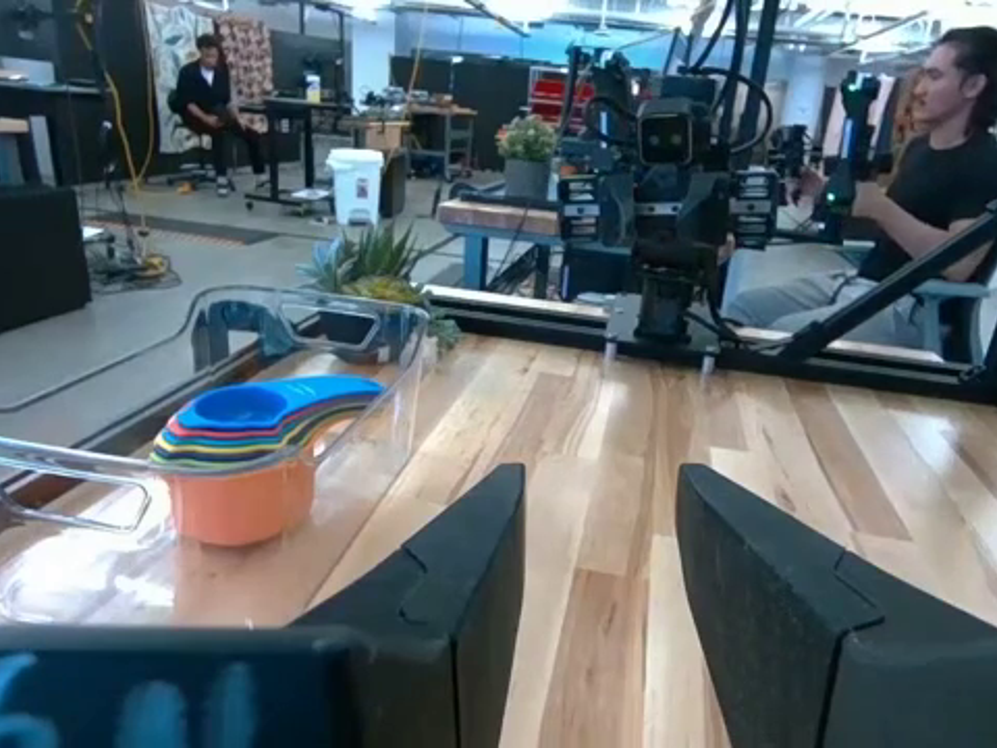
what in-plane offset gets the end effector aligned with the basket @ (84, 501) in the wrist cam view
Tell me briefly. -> 29.8 centimeters left and 15.6 centimeters down.
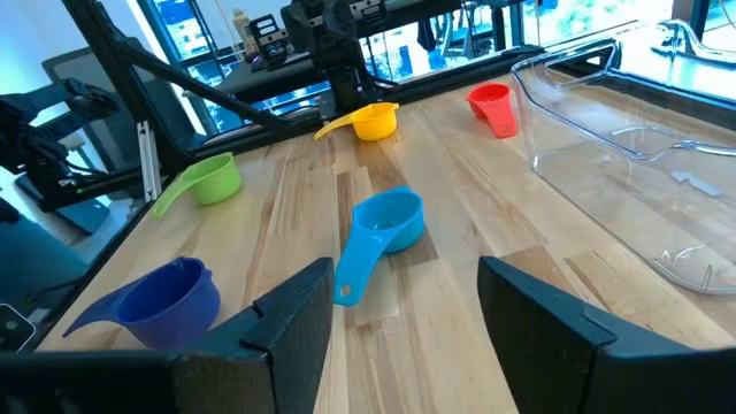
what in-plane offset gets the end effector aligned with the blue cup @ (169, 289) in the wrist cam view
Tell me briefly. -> 20.2 centimeters left and 13.6 centimeters down.
